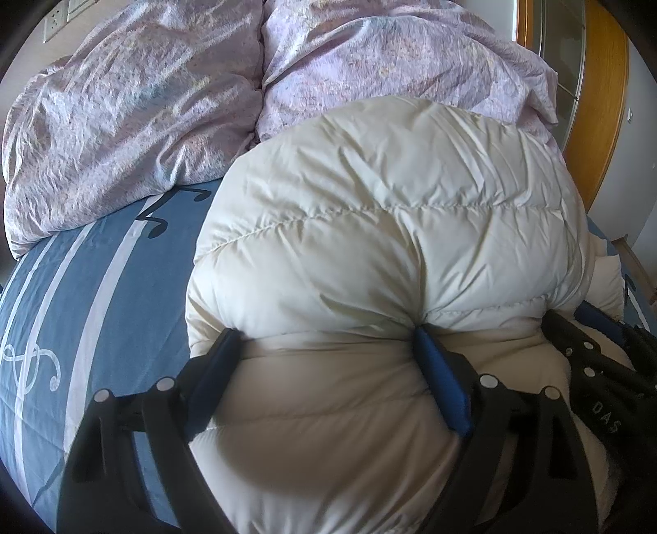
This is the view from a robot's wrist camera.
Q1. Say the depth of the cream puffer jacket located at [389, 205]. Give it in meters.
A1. 0.091

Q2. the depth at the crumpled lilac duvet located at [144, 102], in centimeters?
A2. 20.3

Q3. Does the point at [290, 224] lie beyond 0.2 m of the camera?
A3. no

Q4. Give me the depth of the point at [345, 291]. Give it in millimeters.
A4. 88

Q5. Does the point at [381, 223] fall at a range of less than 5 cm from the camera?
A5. no

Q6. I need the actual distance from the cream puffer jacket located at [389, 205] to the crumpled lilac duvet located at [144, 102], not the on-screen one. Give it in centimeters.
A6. 33.5

